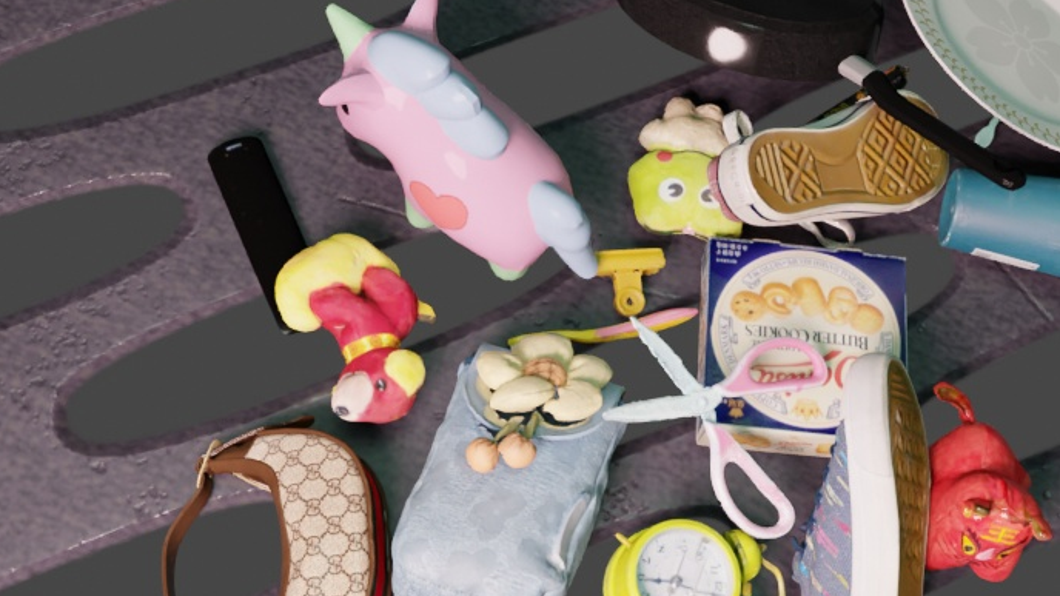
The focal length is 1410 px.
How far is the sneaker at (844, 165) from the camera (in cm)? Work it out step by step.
Edge pixels: (722, 208), (936, 145)
Actual size across the line of sight ≈ 16.0 cm
Size in pixels = sqrt((936 - 722)^2 + (208 - 145)^2) = 223 px
Distance from the camera = focal length * actual size / size in pixels = 1410 * 16.0 / 223 = 101.2 cm
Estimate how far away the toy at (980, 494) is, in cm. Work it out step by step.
Edge pixels: (952, 383), (943, 570)
Actual size across the line of sight ≈ 12.4 cm
Size in pixels = sqrt((952 - 943)^2 + (570 - 383)^2) = 187 px
Distance from the camera = focal length * actual size / size in pixels = 1410 * 12.4 / 187 = 93.5 cm
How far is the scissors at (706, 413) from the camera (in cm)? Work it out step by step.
Edge pixels: (630, 321), (828, 368)
Actual size across the line of sight ≈ 13.0 cm
Size in pixels = sqrt((828 - 630)^2 + (368 - 321)^2) = 204 px
Distance from the camera = focal length * actual size / size in pixels = 1410 * 13.0 / 204 = 89.9 cm
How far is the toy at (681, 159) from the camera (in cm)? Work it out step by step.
Edge pixels: (685, 96), (685, 235)
Actual size across the line of sight ≈ 10.1 cm
Size in pixels = 235 - 96 = 139 px
Distance from the camera = focal length * actual size / size in pixels = 1410 * 10.1 / 139 = 102.5 cm
